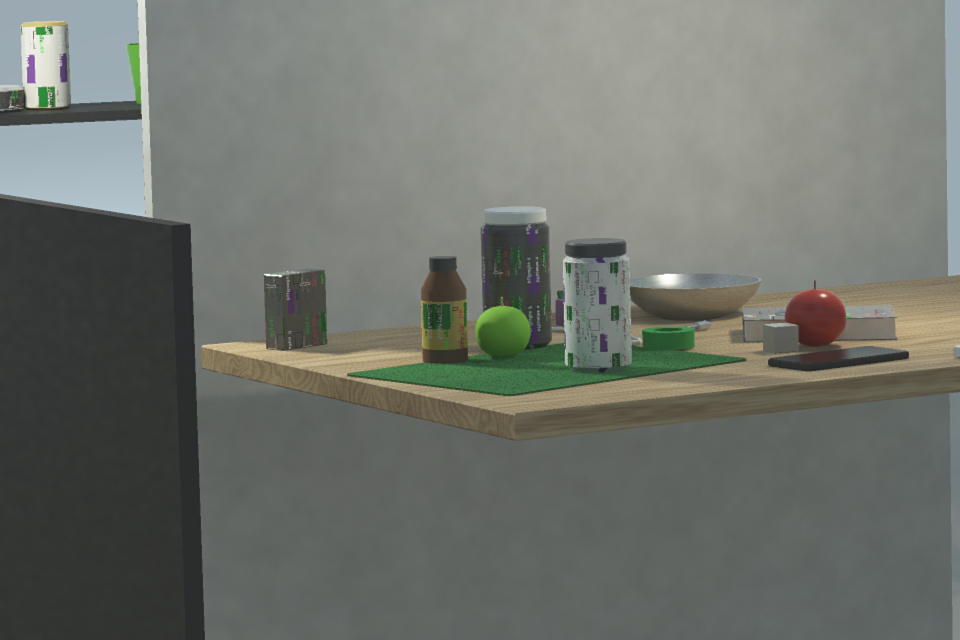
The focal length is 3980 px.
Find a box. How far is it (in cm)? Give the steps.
Pixel: (295, 309)
Edge pixels: (294, 270), (296, 348)
Size in the image = √((296 - 294)² + (348 - 270)²) = 78 px
Real size ≈ 8.8 cm
Distance = focal length · real size / size in the image = 3980 · 8.8 / 78 = 449.0 cm
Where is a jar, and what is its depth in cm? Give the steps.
Pixel: (597, 305)
Edge pixels: (595, 238), (598, 372)
Size in the image = √((598 - 595)² + (372 - 238)²) = 134 px
Real size ≈ 14.1 cm
Distance = focal length · real size / size in the image = 3980 · 14.1 / 134 = 418.8 cm
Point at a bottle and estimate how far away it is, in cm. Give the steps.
Pixel: (444, 313)
Edge pixels: (442, 256), (445, 363)
Size in the image = √((445 - 442)² + (363 - 256)²) = 107 px
Real size ≈ 11.5 cm
Distance = focal length · real size / size in the image = 3980 · 11.5 / 107 = 427.8 cm
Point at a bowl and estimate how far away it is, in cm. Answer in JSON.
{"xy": [692, 294], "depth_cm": 459.8}
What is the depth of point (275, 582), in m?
4.717
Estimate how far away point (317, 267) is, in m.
4.707
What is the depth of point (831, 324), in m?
4.347
